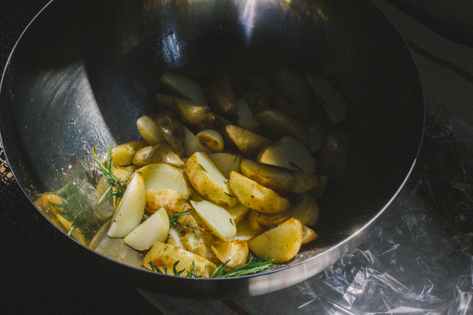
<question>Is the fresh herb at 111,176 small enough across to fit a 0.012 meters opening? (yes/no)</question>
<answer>No.</answer>
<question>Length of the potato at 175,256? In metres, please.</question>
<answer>About 0.056 meters, I think.</answer>
